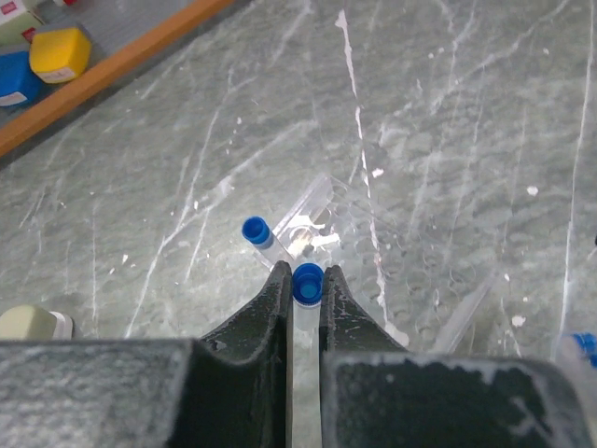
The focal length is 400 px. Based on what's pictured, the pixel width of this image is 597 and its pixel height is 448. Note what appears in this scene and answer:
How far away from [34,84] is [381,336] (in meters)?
0.41

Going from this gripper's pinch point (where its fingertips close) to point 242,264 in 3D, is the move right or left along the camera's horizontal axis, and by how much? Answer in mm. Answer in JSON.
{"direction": "left", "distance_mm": 46}

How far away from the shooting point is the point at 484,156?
0.29 metres

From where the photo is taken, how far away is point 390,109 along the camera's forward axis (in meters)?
0.32

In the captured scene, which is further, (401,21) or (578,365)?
(401,21)

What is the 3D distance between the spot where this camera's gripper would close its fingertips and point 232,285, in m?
0.16

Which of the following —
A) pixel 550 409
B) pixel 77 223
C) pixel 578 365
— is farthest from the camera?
pixel 77 223

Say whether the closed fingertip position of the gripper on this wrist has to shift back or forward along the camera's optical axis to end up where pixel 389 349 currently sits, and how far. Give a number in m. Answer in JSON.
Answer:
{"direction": "back", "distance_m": 0.074}

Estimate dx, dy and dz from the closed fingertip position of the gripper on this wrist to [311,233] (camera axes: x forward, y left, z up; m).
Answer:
(0.148, -0.004, 0.011)

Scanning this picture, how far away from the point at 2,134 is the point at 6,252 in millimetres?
102

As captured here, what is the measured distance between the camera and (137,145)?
1.183ft

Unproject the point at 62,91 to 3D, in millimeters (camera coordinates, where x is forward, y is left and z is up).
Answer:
(368, 206, 117)

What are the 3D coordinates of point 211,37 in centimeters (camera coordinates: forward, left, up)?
(39.3, 8.3, 17.8)

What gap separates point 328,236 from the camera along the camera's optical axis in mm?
293

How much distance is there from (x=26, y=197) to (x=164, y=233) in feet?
0.46

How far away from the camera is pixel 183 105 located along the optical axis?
1.206ft

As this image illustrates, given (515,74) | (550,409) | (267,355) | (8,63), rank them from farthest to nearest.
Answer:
(8,63) → (515,74) → (267,355) → (550,409)

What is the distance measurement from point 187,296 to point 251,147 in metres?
0.13

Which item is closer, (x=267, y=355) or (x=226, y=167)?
(x=267, y=355)

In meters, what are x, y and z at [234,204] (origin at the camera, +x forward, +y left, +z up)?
(0.319, 0.049, 0.015)

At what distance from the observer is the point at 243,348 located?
2.99 inches

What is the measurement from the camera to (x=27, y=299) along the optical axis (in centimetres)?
32.4

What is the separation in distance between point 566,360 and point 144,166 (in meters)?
0.34

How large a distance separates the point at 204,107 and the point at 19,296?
210 millimetres

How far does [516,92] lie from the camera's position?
30.7cm

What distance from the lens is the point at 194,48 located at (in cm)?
39.2

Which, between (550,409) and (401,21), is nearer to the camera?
(550,409)
